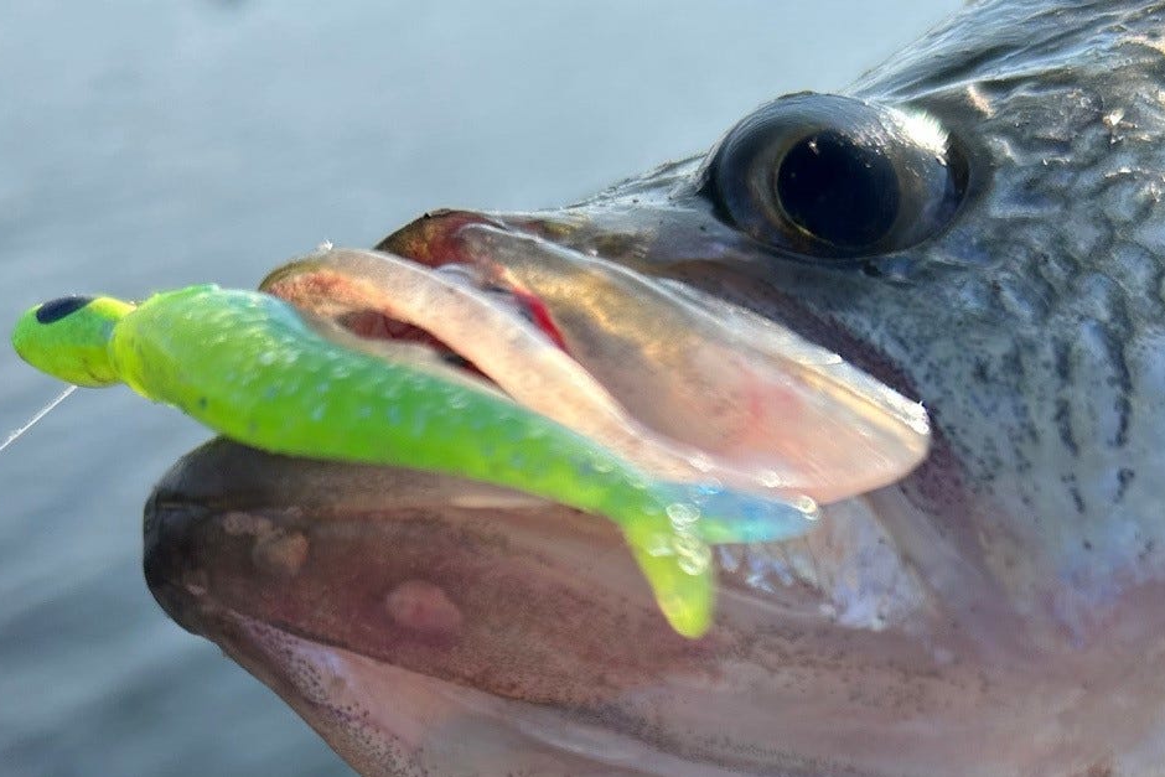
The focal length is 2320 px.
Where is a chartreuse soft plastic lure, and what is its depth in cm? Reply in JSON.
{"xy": [387, 418], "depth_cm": 15.3}
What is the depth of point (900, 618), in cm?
17.0
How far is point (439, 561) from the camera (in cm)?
16.3
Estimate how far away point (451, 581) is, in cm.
16.4
